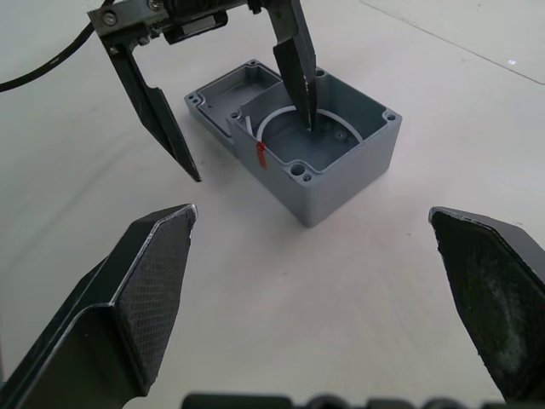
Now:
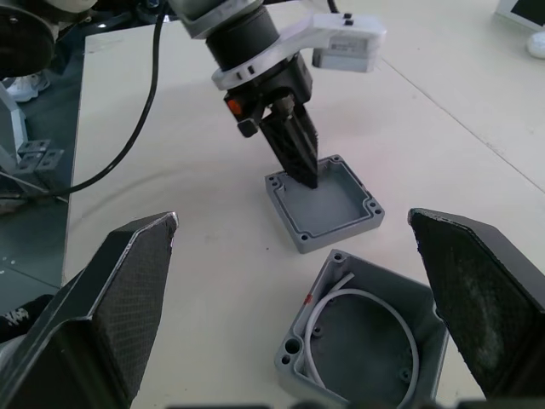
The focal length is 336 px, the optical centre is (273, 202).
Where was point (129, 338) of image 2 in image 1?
on the gripper
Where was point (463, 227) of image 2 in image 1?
on the gripper
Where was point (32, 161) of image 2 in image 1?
out of view
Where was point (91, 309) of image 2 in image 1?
on the gripper
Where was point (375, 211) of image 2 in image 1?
moved
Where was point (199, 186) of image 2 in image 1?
[99, 142]
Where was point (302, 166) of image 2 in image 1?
moved
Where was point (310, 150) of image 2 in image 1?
moved
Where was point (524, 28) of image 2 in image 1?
out of view
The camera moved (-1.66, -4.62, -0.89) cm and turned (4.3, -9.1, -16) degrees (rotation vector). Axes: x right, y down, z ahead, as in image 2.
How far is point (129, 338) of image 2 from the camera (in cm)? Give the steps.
In image 1: it moves with the camera, so can't triangulate
Estimated depth ≈ 6.8 cm
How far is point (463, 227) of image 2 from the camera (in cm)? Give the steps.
In image 1: it moves with the camera, so can't triangulate
Estimated depth ≈ 7.7 cm
